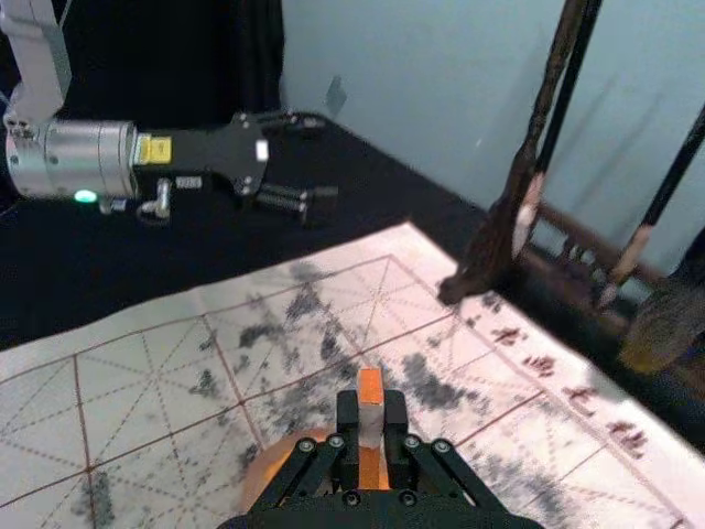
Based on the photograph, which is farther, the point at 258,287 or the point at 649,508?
the point at 258,287

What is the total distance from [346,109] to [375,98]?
0.284ft

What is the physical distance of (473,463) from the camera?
275 mm

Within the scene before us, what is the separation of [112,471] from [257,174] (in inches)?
8.51

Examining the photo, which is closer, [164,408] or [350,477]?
[350,477]

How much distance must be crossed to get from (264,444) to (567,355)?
245mm

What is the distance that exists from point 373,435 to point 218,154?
0.249 meters

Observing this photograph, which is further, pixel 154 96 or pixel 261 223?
pixel 154 96

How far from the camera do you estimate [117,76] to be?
79.3cm

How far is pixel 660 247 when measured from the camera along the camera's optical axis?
0.374m

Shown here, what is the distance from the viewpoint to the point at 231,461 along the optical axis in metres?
0.273

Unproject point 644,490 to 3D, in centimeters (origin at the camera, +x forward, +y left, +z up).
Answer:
(26.2, -18.0, -13.8)

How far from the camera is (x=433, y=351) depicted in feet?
1.153

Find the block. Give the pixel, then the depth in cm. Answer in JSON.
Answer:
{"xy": [370, 386], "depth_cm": 15.3}

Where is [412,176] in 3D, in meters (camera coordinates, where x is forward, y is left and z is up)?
(0.604, -0.087, 0.122)

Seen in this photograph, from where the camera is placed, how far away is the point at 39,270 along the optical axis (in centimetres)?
41.1

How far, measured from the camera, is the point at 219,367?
32.9 cm

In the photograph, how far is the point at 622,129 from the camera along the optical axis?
1.237 feet
